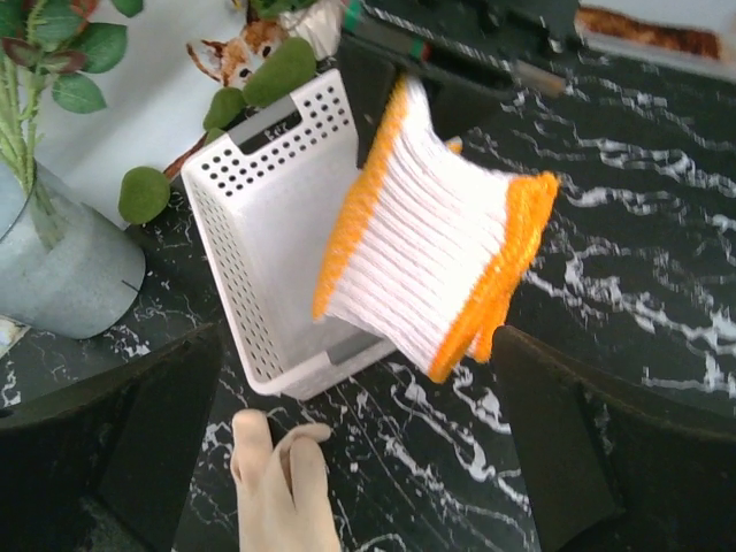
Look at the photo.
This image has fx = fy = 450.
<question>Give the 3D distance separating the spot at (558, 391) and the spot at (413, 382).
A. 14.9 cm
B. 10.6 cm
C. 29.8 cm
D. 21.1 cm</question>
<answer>C.</answer>
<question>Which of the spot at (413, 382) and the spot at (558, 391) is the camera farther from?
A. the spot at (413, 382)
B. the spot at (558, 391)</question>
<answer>A.</answer>
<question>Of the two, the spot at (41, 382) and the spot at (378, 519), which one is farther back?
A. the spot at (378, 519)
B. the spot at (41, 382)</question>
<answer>B.</answer>
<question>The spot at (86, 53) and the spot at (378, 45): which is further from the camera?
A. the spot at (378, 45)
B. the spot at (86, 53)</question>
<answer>B.</answer>
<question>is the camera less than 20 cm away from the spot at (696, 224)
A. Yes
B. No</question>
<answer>B.</answer>
